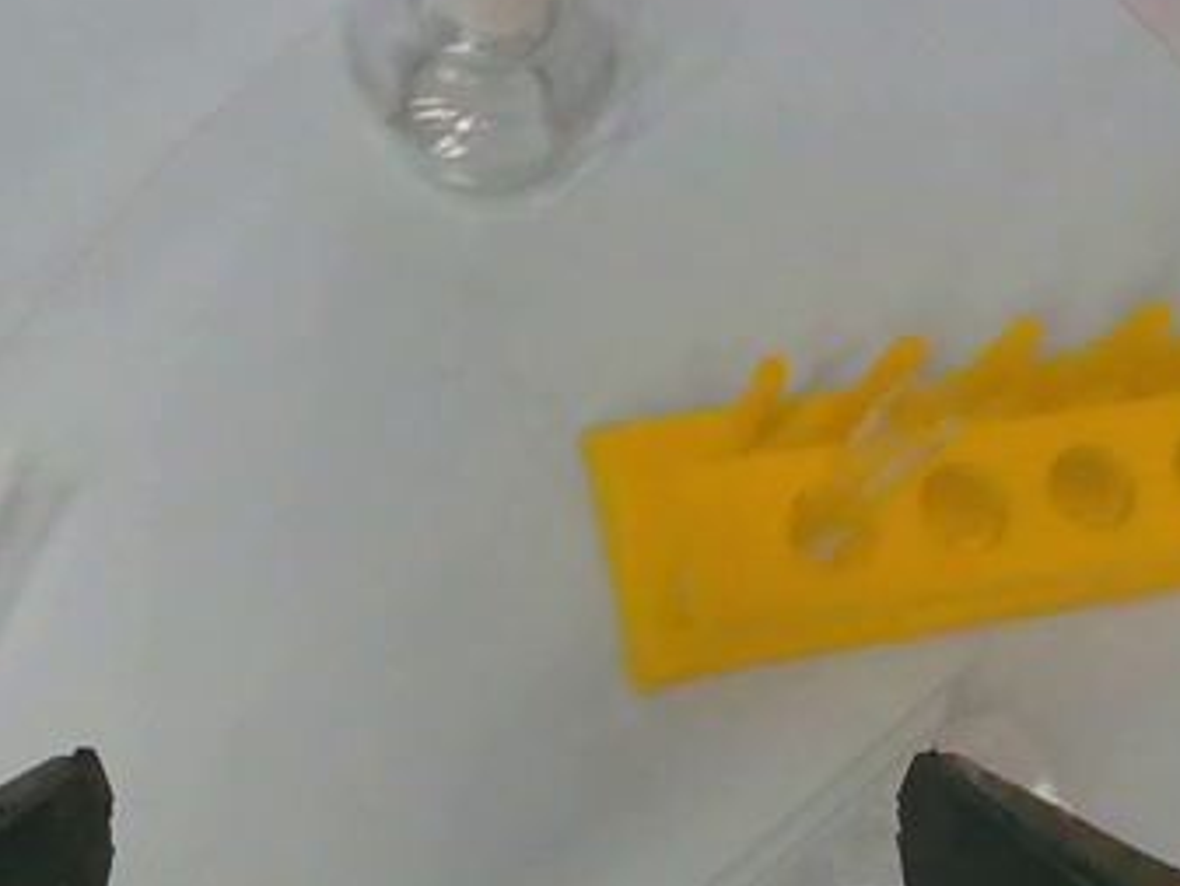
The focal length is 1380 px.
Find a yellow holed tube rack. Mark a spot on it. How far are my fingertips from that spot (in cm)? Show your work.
Where the fingertips would meet: at (501, 781), depth: about 14.9 cm
Yellow holed tube rack: at (782, 527), depth: about 31.7 cm
Forward = object depth - fingertip depth = 31.7 - 14.9 = 16.8 cm
Right of the fingertips: about 6.3 cm
Down from the fingertips: about -4.0 cm
Total distance = sqrt(forward^2 + right^2 + down^2) = sqrt(16.8^2 + 6.3^2 + (-4.0)^2) = 18.4 cm
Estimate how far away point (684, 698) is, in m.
0.40
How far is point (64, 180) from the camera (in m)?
0.41
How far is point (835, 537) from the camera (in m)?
0.32
